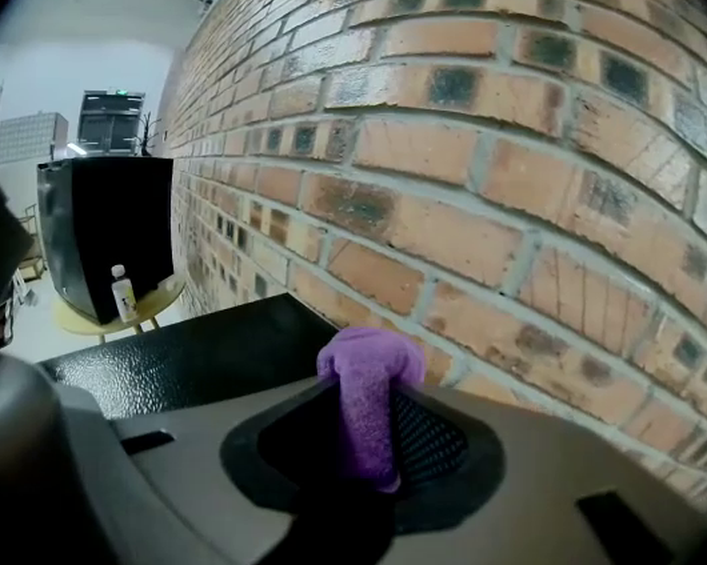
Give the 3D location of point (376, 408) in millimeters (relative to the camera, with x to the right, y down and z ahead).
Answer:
(12, 67, 97)

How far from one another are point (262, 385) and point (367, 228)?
16.6cm

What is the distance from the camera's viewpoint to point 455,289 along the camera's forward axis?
0.155 metres

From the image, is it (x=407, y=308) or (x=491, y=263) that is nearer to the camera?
(x=491, y=263)

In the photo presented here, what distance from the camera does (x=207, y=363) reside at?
0.136m

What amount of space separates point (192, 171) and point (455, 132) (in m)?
0.834

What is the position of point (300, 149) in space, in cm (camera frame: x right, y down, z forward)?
(-6.8, -16.9, 22.4)

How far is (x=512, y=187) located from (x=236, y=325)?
263 mm

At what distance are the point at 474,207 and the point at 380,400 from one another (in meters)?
0.147

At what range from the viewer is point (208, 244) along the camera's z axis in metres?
0.508

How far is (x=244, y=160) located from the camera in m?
0.311

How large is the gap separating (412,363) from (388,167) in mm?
162

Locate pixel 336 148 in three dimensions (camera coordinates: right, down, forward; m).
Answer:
(-0.019, -0.145, 0.193)

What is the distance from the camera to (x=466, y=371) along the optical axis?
0.162m

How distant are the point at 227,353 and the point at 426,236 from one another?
0.641 feet

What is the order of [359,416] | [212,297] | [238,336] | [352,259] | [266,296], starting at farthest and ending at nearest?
[212,297], [266,296], [352,259], [238,336], [359,416]

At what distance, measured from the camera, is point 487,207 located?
0.127 meters

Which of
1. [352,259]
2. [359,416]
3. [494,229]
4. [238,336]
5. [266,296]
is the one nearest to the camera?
[359,416]

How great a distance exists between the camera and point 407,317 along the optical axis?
0.188m

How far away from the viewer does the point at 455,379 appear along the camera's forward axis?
0.555ft

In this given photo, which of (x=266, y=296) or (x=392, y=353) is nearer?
(x=392, y=353)

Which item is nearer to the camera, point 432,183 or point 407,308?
point 432,183

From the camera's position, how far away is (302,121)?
21.3cm
